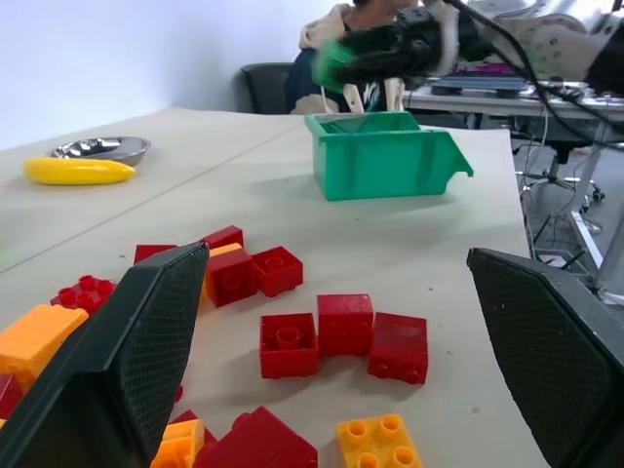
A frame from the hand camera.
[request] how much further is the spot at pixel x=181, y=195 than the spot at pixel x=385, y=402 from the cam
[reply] Approximately 10.4 in
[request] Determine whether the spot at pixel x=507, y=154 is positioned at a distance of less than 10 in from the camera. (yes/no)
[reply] No
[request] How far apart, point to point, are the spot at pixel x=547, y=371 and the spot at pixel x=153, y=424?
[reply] Approximately 2.8 in
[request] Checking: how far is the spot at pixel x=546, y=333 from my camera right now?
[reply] Approximately 2.7 in
